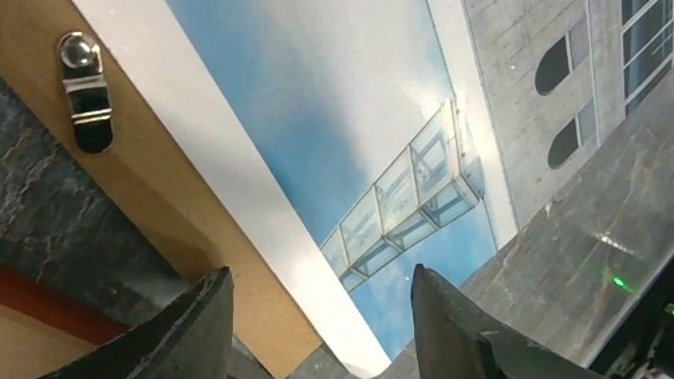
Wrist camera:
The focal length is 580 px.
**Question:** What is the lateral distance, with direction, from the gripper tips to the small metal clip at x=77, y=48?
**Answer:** left 45 mm

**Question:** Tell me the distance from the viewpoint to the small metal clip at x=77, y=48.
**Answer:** 108 mm

